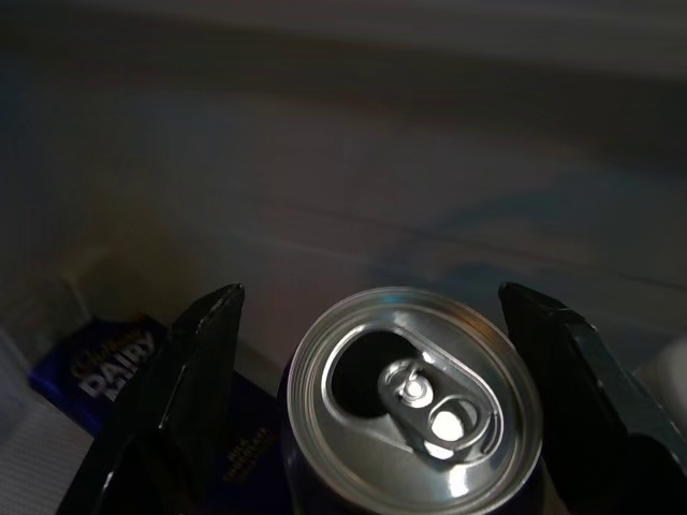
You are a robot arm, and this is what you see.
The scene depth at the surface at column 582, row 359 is 2.8 inches.
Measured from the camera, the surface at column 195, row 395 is 2.9 inches away.
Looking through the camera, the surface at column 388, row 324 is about 3.5 inches away.
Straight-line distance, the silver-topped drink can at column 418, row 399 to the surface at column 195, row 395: 1.5 inches.
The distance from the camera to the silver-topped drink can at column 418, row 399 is 3.0 inches.
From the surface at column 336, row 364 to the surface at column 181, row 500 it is 1.4 inches.
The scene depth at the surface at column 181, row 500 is 2.8 inches.
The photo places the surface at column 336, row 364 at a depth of 3.4 inches.
